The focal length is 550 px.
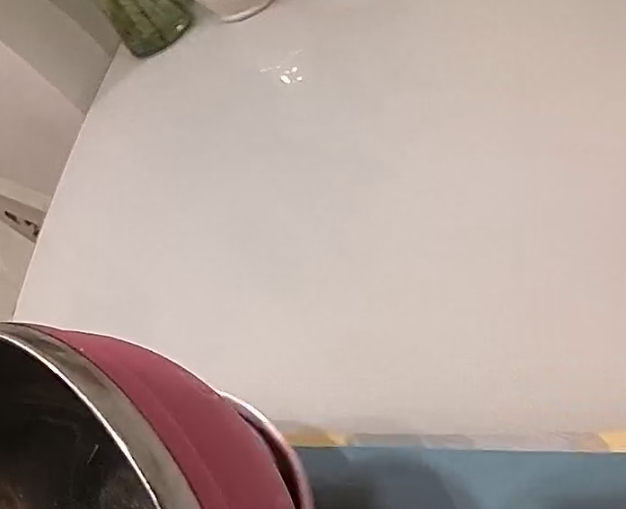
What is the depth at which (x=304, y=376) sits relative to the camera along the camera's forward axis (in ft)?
1.000

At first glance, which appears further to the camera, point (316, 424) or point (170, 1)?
point (170, 1)

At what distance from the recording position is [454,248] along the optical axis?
0.314m

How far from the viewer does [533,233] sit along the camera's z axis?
0.980ft

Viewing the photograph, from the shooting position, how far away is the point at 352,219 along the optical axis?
13.96 inches

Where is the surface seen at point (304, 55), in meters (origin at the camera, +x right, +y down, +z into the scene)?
(-0.003, -0.184, 0.482)

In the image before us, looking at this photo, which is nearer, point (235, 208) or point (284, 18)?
point (235, 208)

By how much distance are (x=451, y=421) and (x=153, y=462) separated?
0.208 m

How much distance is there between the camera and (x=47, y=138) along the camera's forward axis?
2.111ft

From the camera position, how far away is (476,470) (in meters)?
0.234

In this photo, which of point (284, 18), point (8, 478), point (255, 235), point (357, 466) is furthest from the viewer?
point (284, 18)

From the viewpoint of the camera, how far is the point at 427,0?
0.463 metres

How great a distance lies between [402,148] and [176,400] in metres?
0.308

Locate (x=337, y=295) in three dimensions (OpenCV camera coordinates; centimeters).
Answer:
(1.4, 2.4, 32.7)

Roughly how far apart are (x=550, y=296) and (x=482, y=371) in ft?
0.183

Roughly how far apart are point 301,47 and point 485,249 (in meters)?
0.286

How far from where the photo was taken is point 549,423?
238 millimetres

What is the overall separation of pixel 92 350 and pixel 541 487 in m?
0.208

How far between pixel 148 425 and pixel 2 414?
0.254 ft

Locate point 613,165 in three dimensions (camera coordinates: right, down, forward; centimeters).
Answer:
(18.2, -6.6, 30.3)

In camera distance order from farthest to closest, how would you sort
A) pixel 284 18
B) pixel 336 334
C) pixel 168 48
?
pixel 168 48 → pixel 284 18 → pixel 336 334

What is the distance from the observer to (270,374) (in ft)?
1.032
